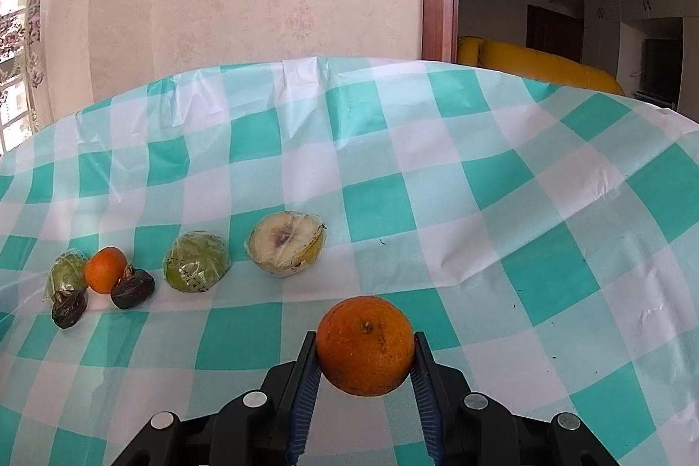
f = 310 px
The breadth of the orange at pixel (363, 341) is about 34 millimeters.
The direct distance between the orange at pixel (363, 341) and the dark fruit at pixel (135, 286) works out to 210 millimeters.
